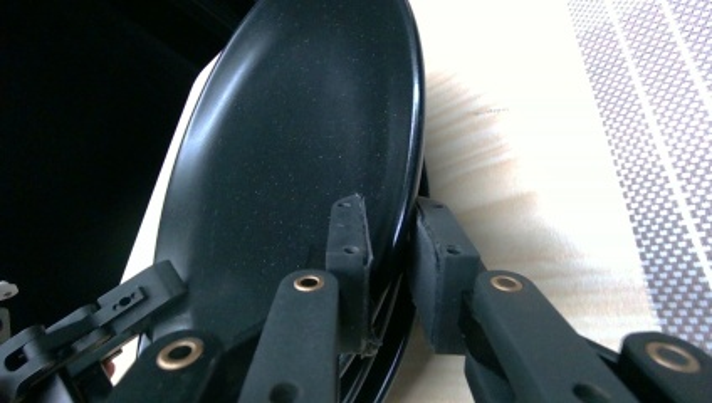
Could you estimate how far the surface at 193,193 is from the camera?
(A) 0.131 metres (B) 0.248 metres
-> (B) 0.248 metres
What is the true 3D distance from the surface at 193,193 to the surface at 311,160?
(A) 0.341 metres (B) 0.110 metres (C) 0.234 metres (D) 0.160 metres
-> (B) 0.110 metres
Is the surface at 200,375 more remote from the camera than the surface at 311,160?
(A) No (B) Yes
-> (A) No
camera to the surface at 632,252 distance pls
(A) 0.060 metres (B) 0.176 metres (C) 0.103 metres
-> (C) 0.103 metres
Quick one: depth of the surface at 524,155?
(A) 0.077 metres (B) 0.244 metres (C) 0.137 metres
-> (C) 0.137 metres
Tell me the distance from the camera to the surface at 336,251.
(A) 0.162 metres (B) 0.075 metres
-> (B) 0.075 metres
